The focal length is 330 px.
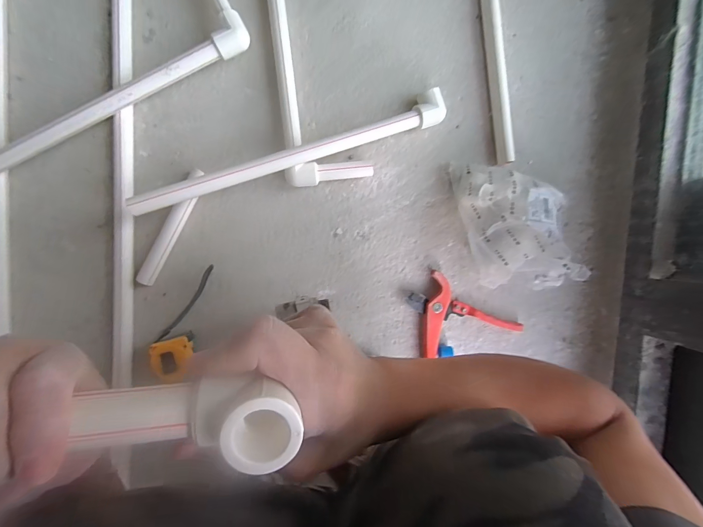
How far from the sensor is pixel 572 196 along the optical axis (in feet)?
1.84

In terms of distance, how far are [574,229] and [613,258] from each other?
79 millimetres

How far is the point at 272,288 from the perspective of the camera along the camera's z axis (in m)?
0.55

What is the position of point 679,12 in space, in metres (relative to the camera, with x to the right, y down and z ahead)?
(0.481, -0.369, 0.483)

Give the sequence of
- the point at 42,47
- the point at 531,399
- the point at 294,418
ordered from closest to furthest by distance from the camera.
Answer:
the point at 294,418 → the point at 531,399 → the point at 42,47

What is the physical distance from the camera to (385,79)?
0.54 m

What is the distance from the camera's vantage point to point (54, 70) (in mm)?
508

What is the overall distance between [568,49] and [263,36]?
1.666ft

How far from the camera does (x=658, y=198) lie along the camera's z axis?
492 millimetres

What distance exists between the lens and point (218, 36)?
1.510ft

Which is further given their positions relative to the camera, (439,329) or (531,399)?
(439,329)

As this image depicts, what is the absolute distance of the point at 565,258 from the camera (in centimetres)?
46.0

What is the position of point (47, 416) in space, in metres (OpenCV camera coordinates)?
(-0.127, 0.064, 0.137)

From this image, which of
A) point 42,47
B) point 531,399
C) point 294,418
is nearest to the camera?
point 294,418

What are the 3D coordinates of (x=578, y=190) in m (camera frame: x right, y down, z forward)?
(0.388, -0.125, 0.562)

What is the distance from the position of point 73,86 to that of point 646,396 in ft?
3.32

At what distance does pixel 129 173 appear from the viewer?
19.99 inches

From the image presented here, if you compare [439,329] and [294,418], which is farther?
[439,329]

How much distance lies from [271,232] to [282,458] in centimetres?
42.7

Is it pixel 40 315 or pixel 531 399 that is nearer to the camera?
pixel 531 399

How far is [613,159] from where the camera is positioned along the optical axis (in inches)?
22.15

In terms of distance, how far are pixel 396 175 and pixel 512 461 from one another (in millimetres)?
464

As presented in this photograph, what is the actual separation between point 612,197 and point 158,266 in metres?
0.76
